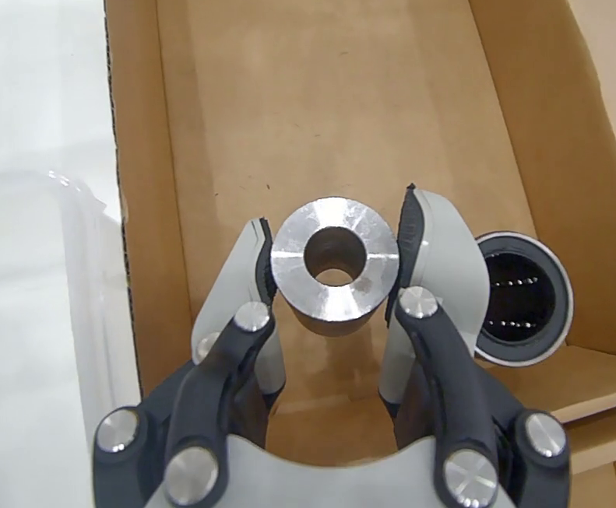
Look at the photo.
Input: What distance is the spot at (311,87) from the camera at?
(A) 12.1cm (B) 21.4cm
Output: B
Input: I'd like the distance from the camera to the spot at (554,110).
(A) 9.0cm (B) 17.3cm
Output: B
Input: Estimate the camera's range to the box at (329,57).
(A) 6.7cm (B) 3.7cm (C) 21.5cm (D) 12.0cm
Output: C
